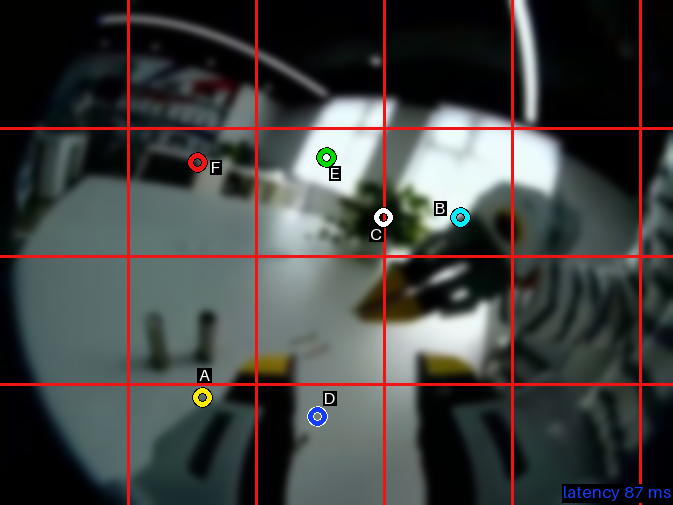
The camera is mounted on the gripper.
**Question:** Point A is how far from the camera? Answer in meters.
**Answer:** Approximately 0.15m.

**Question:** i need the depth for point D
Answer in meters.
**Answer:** Approximately 0.20m.

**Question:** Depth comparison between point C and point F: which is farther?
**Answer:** Point F.

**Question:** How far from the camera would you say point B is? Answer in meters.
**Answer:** Approximately 0.18m.

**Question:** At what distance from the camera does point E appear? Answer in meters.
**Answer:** Approximately 3.63m.

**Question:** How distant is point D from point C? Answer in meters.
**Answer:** Approximately 0.76m.

